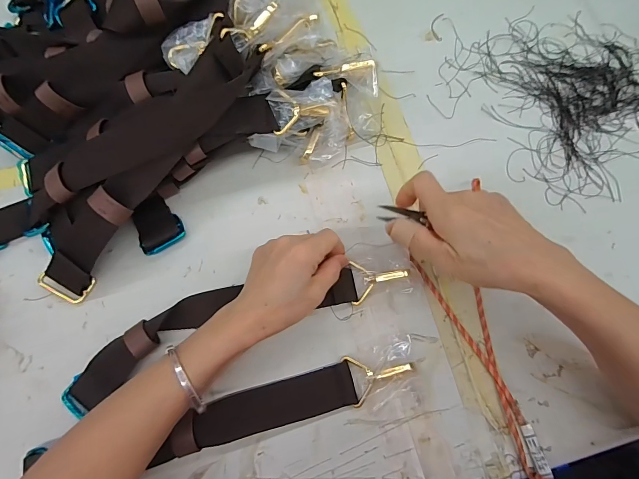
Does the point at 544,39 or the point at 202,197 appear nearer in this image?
the point at 202,197

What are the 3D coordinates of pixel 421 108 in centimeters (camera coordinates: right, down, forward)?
(11.3, -14.5, 37.8)

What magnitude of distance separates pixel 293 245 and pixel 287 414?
15.1 cm

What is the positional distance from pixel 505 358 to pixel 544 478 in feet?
0.304

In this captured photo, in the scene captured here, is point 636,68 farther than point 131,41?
Yes

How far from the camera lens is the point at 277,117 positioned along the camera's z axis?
0.305 meters

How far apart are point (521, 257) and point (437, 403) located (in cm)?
15.1

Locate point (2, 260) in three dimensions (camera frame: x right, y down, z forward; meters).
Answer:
(-0.311, 0.021, 0.335)

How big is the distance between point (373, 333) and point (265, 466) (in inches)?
5.66

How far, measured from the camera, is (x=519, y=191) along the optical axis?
0.351 m

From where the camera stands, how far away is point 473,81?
1.260 feet

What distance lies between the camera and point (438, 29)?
0.403m

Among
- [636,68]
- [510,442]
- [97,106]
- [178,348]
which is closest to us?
[178,348]

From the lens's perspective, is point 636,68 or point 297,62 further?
point 636,68

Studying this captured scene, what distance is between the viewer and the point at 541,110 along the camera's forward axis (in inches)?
14.70

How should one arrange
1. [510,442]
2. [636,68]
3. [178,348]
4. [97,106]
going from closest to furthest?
[178,348]
[510,442]
[97,106]
[636,68]

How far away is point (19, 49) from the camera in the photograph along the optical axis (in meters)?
0.335

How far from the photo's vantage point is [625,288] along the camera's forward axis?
33.3 cm

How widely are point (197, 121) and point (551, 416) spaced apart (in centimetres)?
40.7

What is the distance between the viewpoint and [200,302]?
315 mm

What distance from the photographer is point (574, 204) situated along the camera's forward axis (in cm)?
34.7

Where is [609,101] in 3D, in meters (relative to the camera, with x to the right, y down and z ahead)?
(0.316, -0.150, 0.372)

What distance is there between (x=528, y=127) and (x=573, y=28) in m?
0.145
